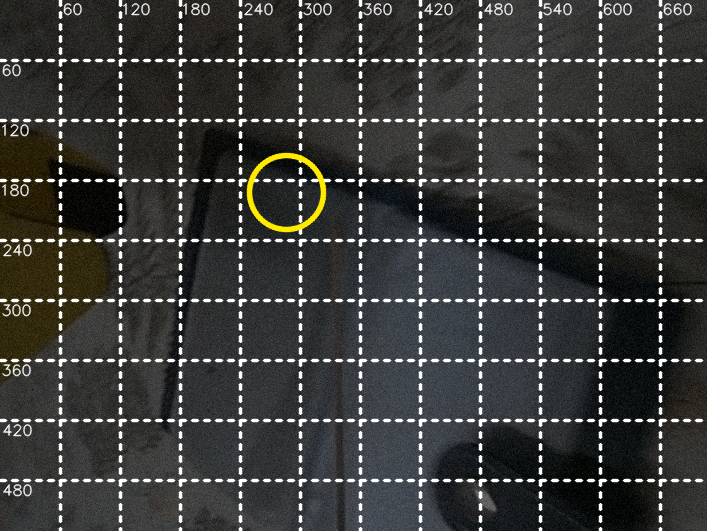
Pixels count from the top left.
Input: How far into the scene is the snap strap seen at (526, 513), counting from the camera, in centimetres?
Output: 16.1 cm
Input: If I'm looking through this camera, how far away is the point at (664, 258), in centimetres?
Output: 15.8 cm
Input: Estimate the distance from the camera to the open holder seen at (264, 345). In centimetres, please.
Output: 24.4 cm
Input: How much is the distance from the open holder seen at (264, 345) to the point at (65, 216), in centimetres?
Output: 6.9 cm
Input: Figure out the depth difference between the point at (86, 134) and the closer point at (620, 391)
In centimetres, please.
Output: 17.1 cm
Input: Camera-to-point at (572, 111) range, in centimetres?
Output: 17.2 cm
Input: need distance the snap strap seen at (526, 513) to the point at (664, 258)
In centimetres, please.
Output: 5.7 cm
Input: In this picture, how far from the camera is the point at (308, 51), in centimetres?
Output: 23.1 cm
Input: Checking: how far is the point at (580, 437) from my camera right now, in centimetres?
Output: 16.1 cm
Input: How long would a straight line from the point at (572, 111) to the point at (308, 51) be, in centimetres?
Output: 8.7 cm
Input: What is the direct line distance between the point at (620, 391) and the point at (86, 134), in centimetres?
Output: 24.4 cm
